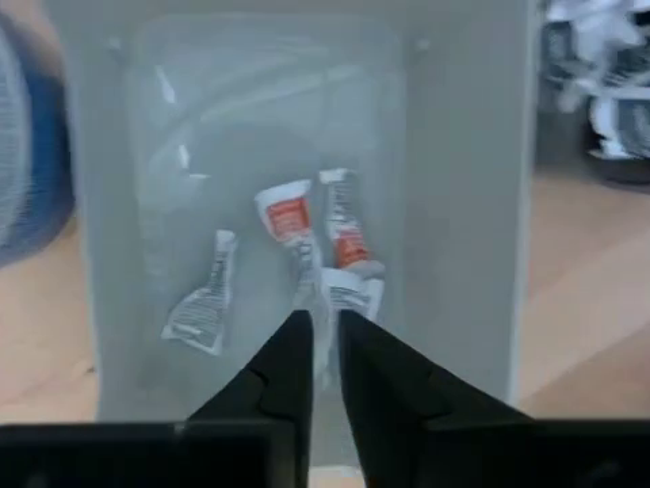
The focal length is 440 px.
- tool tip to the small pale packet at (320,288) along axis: 3 in
